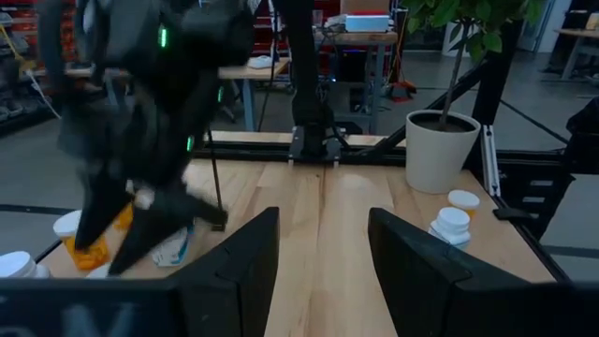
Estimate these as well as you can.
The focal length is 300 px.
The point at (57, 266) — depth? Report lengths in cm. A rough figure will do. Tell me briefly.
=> Maybe 39cm.
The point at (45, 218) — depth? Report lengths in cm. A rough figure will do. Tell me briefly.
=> Maybe 195cm.
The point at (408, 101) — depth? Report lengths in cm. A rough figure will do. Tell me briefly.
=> Maybe 390cm.
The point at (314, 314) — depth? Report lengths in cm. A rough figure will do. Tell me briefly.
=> Maybe 38cm.
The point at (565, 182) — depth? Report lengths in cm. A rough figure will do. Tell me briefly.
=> Maybe 68cm.
